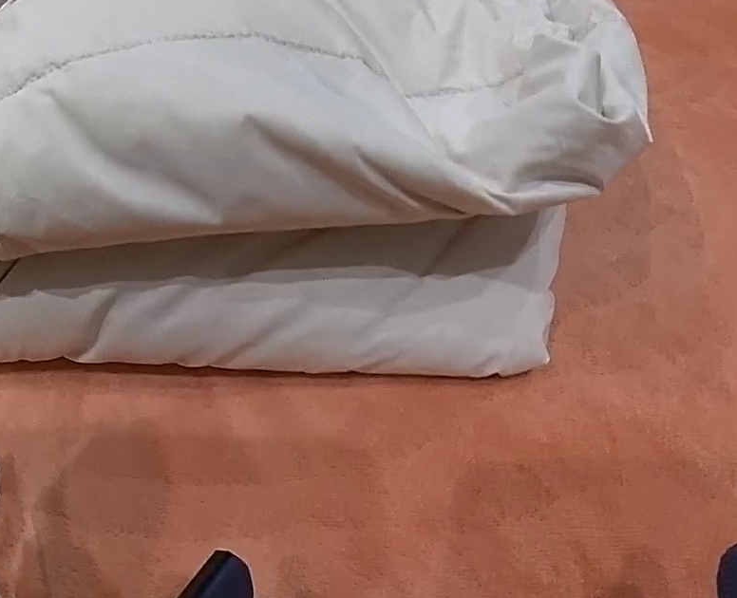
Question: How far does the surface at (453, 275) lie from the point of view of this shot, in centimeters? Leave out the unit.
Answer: 15.7

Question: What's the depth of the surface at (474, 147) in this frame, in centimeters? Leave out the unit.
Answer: 13.2

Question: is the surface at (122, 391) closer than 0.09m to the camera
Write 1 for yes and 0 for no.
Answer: 0

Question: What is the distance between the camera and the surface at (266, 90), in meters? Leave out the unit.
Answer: 0.128

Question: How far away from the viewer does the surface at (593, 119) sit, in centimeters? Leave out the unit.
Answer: 12.4

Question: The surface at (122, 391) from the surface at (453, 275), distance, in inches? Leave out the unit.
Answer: 4.4

